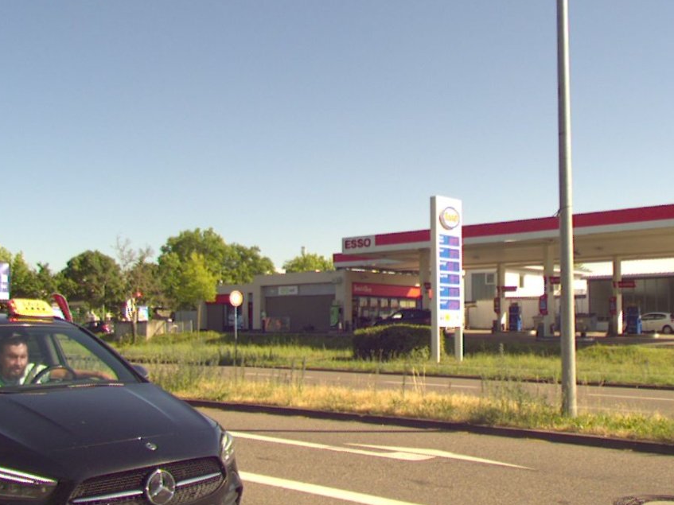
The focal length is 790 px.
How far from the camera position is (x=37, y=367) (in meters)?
6.30

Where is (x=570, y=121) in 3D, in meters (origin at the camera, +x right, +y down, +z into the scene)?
(2.92, -1.58, 9.94)

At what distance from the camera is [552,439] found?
8972mm

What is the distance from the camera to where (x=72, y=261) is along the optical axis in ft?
239

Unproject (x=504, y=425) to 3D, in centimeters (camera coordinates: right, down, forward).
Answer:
(208, 208, 964)

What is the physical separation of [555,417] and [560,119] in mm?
3595

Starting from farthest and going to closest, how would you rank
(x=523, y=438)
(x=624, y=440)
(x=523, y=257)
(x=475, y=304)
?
(x=475, y=304) → (x=523, y=257) → (x=523, y=438) → (x=624, y=440)

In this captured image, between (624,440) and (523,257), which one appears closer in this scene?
(624,440)

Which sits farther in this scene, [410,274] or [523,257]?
[410,274]

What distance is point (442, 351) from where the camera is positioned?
3283 centimetres

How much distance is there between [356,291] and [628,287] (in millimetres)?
18337

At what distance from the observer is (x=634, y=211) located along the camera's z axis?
113 feet

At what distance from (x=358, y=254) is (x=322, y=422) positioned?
3428 centimetres

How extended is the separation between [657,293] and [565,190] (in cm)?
5114

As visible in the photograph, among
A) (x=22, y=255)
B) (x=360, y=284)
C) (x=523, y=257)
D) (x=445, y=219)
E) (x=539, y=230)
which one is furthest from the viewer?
(x=22, y=255)

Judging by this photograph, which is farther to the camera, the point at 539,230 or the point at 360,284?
the point at 360,284

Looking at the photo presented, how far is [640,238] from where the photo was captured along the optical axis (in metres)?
37.6

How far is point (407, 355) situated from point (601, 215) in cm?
1132

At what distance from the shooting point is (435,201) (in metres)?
31.3

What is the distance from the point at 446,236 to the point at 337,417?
69.9 feet

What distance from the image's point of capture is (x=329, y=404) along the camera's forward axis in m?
11.6

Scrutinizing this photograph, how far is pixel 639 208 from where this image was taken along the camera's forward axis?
34.4 meters

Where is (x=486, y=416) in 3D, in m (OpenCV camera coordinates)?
(1.89, 2.01, 9.88)
